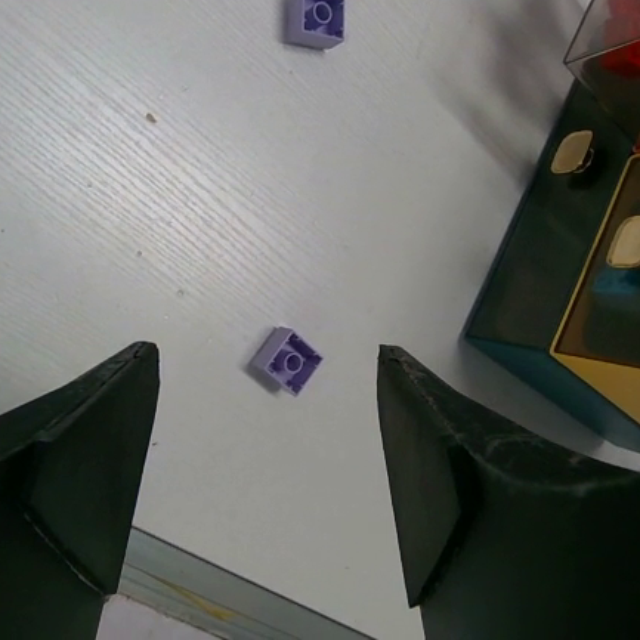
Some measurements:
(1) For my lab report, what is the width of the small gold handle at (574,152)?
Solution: 2.8 cm
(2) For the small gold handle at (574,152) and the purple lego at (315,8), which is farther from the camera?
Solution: the small gold handle
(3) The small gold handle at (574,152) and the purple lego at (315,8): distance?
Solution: 23.0 cm
